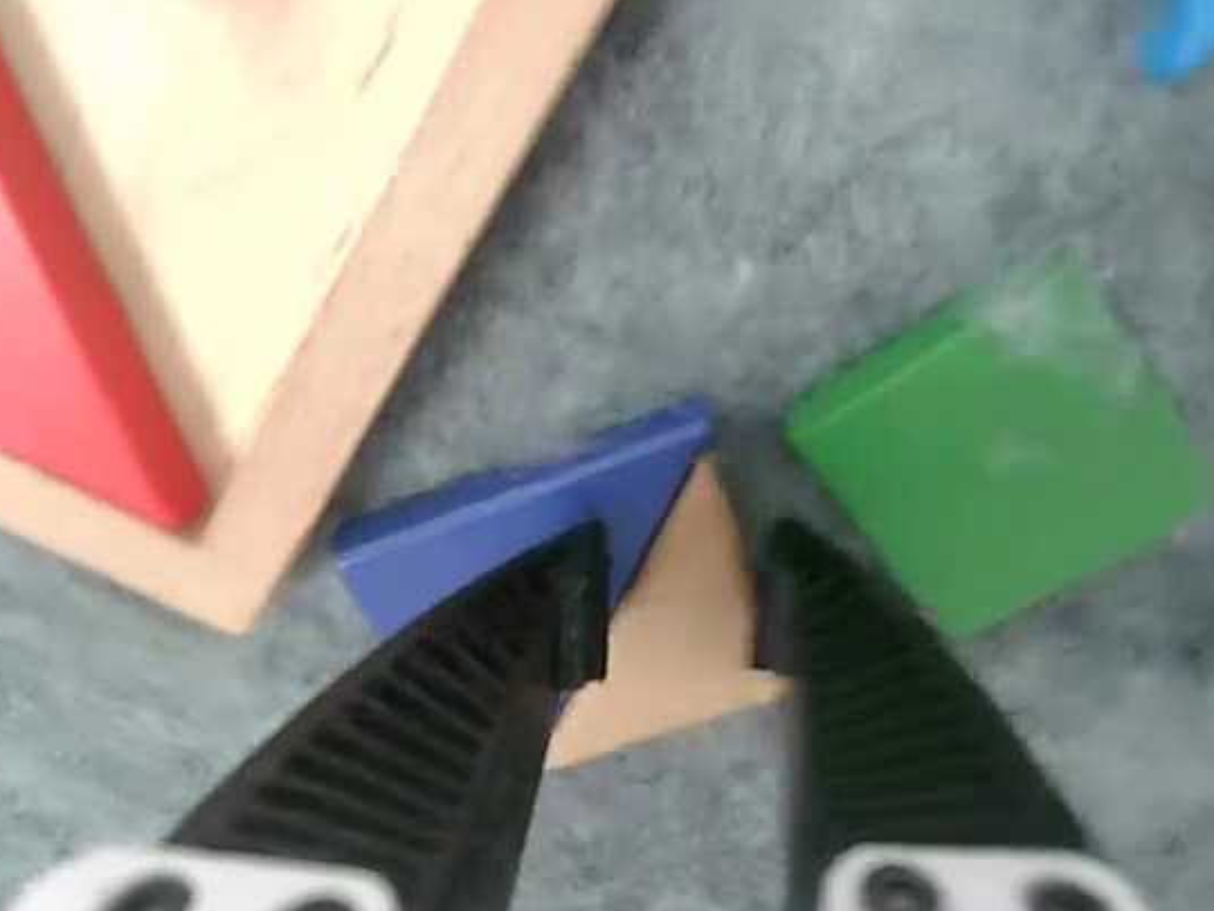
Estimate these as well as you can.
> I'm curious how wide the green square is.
Around 36 mm across.
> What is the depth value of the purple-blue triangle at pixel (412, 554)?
The camera is 125 mm from the purple-blue triangle at pixel (412, 554).
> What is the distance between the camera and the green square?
116 mm from the camera.
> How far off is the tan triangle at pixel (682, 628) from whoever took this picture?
It's roughly 132 mm from the lens.
